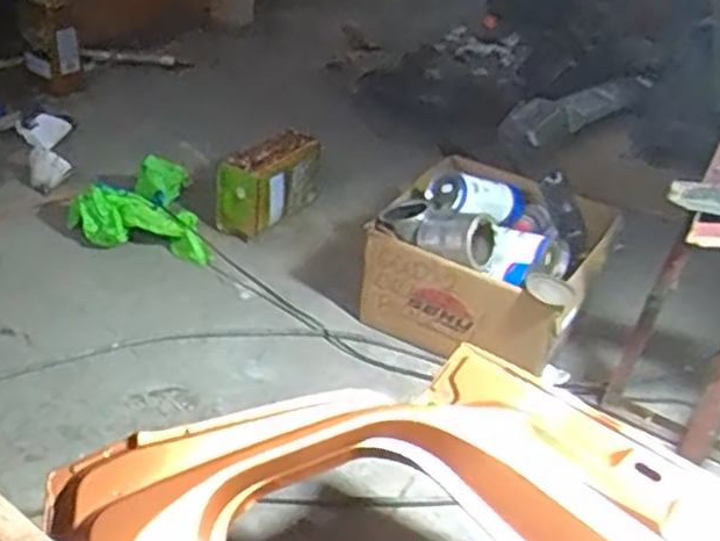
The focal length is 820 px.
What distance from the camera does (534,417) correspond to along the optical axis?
1.036 metres

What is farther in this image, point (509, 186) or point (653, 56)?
point (653, 56)

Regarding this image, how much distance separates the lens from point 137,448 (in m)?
0.886

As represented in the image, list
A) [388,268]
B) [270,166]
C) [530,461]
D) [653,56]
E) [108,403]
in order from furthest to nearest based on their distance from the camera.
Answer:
[653,56] > [270,166] > [388,268] > [108,403] > [530,461]

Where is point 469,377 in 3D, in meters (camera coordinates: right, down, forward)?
(0.143, 0.142, 1.079)

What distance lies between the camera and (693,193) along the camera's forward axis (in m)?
1.242

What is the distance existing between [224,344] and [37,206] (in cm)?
61.4

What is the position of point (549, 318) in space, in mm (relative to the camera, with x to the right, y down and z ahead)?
(316, 83, 1397)

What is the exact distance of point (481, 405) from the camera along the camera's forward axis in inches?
41.16

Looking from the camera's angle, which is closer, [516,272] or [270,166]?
[516,272]

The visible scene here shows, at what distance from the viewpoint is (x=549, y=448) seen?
3.303 feet

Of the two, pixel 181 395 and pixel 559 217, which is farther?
pixel 559 217

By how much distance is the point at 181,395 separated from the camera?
1391 mm

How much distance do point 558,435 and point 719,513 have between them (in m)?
0.194

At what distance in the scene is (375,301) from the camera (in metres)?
1.569

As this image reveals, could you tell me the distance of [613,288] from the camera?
1.823 meters

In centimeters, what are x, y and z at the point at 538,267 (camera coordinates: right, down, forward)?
(30.9, -0.2, 146.5)

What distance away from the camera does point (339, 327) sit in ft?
5.183

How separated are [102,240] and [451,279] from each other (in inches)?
29.70

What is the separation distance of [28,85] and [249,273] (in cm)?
109.3

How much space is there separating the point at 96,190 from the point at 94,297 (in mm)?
232

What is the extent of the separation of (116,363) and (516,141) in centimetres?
118.4

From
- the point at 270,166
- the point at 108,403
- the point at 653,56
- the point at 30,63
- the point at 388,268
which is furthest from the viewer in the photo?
the point at 653,56
